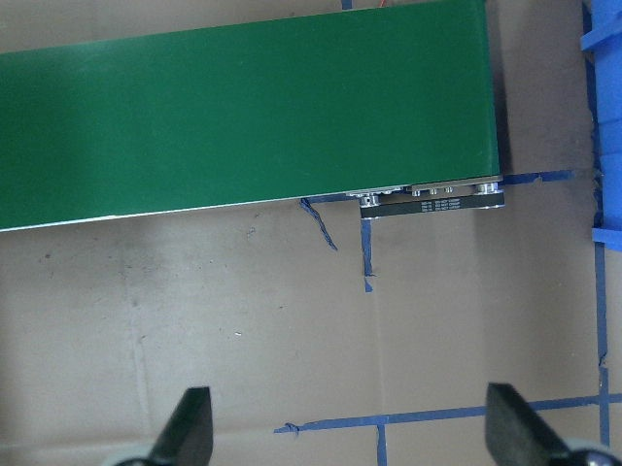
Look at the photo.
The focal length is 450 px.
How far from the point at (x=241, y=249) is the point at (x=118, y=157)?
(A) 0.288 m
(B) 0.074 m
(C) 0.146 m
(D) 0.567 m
C

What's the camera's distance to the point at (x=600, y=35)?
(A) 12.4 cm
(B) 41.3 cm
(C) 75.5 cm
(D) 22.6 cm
B

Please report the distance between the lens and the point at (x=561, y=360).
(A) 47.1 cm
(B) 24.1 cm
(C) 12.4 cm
A

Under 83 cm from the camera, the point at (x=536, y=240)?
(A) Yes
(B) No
A

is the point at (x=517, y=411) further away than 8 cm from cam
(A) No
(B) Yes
B

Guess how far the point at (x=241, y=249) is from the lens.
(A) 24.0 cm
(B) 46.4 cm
B

